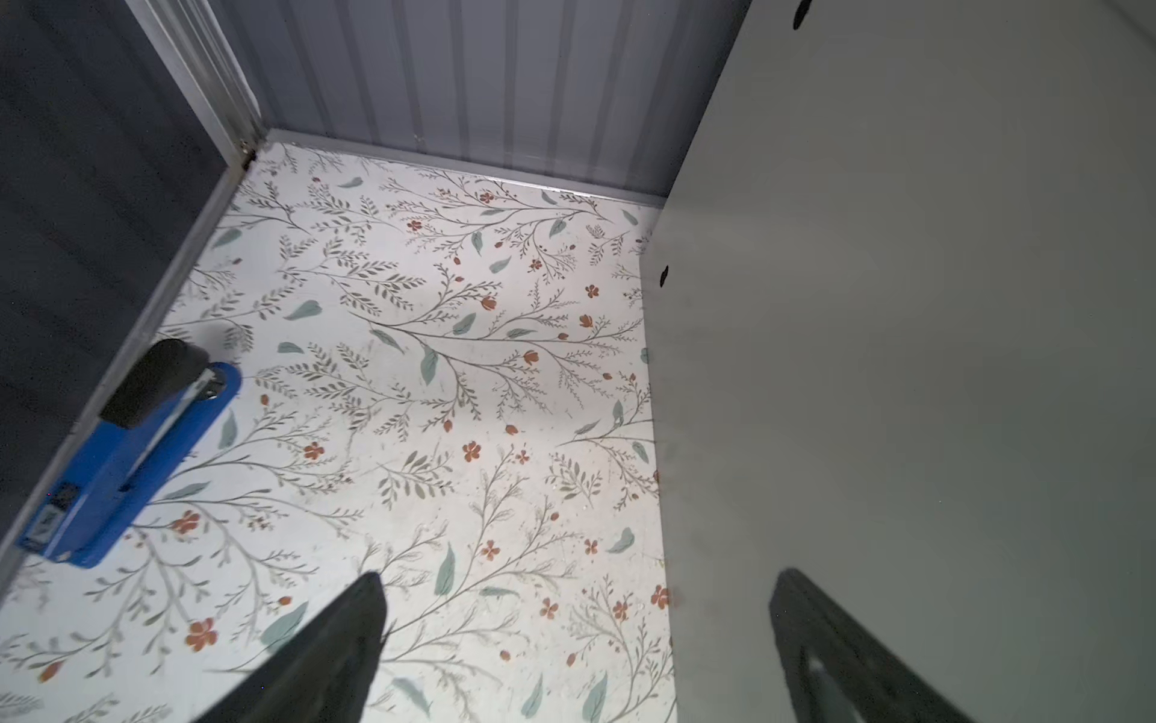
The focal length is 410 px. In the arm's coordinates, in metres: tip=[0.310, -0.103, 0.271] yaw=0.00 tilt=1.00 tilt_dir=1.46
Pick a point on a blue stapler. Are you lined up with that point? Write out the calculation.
Blue stapler: at (174, 393)
Spot straight below the gripper: (518, 611)
Gap right in the picture ≈ -0.263 m
Gap up in the picture ≈ 0.133 m
Picture right, in the arm's axes = (cos(yaw), sin(yaw)) = (cos(0.00), sin(0.00)) = (1.000, 0.000)
Picture up, in the arm's axes = (-sin(yaw), cos(yaw)) = (0.000, 1.000)
Move = gap right × picture right + gap up × picture up = -0.263 × (1.000, 0.000) + 0.133 × (0.000, 1.000) = (-0.263, 0.133) m
Goal = tip + move = (0.310, -0.103) + (-0.263, 0.133) = (0.047, 0.030) m
Distance to move = √((-0.263)² + 0.133²) = 0.295 m
Lined up (within 0.02 m)? 0.295 ≥ 0.02, so no
